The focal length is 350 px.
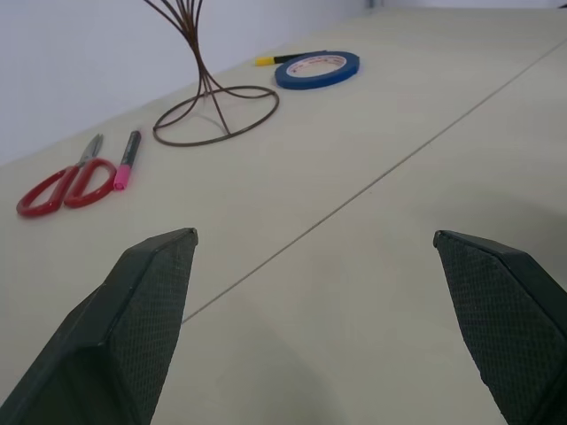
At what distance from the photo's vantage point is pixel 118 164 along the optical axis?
1.255ft

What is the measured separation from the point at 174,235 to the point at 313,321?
110 mm

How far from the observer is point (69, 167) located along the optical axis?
38.8cm

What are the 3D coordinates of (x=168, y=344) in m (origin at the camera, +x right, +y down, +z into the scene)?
(-0.025, 0.028, 0.077)

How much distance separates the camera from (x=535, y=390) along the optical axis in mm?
61

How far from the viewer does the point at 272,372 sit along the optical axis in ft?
0.527

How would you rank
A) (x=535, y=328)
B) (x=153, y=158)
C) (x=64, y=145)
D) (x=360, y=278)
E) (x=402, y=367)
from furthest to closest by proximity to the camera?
(x=64, y=145), (x=153, y=158), (x=360, y=278), (x=402, y=367), (x=535, y=328)

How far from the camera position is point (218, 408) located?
0.496 feet

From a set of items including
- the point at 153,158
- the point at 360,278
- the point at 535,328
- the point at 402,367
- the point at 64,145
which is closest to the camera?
the point at 535,328

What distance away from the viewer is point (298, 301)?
0.191m

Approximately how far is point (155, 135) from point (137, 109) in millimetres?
135

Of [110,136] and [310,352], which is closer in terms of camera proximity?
[310,352]

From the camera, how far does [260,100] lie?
44.5 cm

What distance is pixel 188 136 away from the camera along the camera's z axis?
0.399 meters

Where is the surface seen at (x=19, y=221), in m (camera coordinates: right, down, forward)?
(-0.250, 0.006, 0.327)

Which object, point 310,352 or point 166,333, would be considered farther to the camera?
point 310,352

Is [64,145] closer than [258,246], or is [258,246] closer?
[258,246]

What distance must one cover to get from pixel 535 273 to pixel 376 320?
110mm

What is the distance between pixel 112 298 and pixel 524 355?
0.076m

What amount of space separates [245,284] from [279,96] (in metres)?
0.305

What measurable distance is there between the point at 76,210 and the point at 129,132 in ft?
0.538

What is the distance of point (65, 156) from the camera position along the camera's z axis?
0.432 m

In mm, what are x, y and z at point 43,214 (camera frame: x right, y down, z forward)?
(-227, -1, 327)
